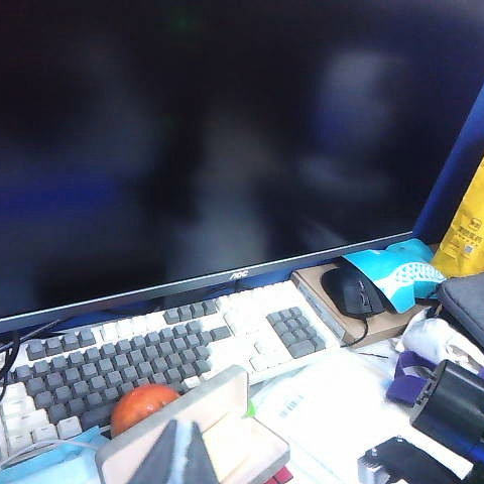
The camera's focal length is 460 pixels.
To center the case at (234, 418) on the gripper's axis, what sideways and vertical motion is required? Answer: 14 mm right / 308 mm down
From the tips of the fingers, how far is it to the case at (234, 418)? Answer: 404 mm
